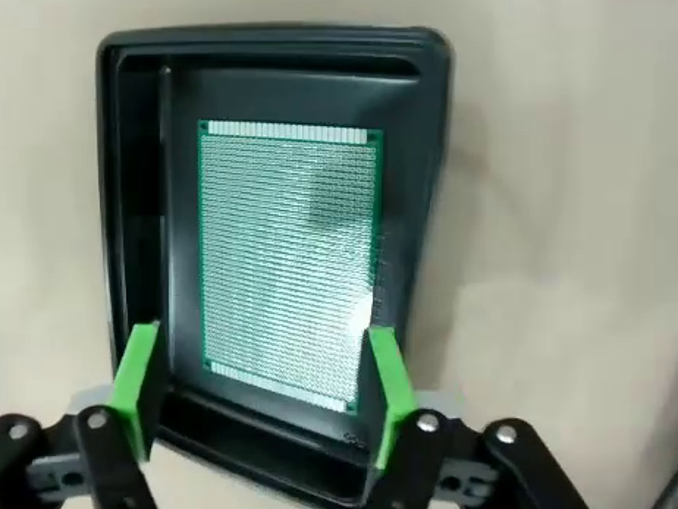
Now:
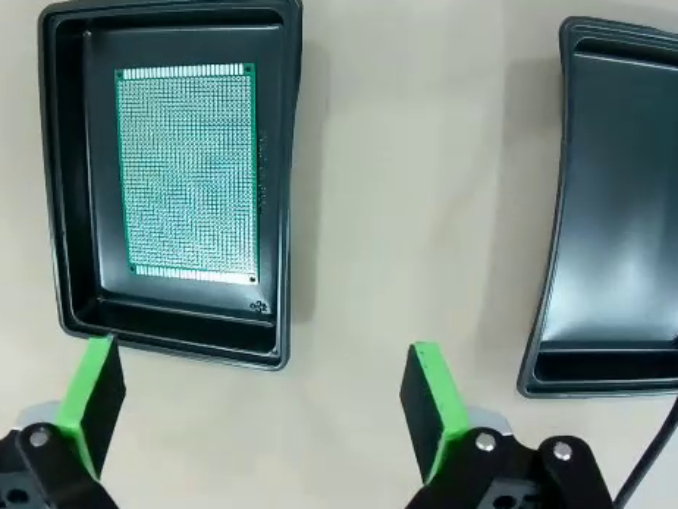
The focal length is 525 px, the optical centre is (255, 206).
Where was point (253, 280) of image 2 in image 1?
[350, 410]
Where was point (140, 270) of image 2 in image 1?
[216, 368]
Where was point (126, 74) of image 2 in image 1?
[213, 127]
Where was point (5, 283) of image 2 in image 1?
[69, 343]
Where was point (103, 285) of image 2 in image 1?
[173, 372]
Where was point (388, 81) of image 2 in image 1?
[565, 174]
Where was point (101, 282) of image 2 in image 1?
[171, 368]
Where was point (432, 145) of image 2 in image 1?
[613, 272]
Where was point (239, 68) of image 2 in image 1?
[362, 135]
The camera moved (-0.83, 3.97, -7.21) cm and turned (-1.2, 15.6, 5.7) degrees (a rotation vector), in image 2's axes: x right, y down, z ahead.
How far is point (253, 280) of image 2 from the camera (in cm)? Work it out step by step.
Same point in image 1: (350, 410)
Lens distortion: too large to triangulate
Depth by eye ~ 29.1 cm
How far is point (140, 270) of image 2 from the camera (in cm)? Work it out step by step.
Same point in image 1: (216, 368)
Lens distortion: small
With the camera's turn undone = (216, 368) rotated by (1.2, -15.6, -5.7) degrees = (84, 375)
Disparity in y = 375 - 270 = 105 px
Pixels from centre = 375 - 206 = 169 px
Depth = (focal length * move down - pixels from centre * move ahead) / disparity = (525 * 3.97 - 169 * (-7.21)) / 105 = (2084.25 - (-1218.49)) / 105 = 3302.74 / 105 = 31.5 cm
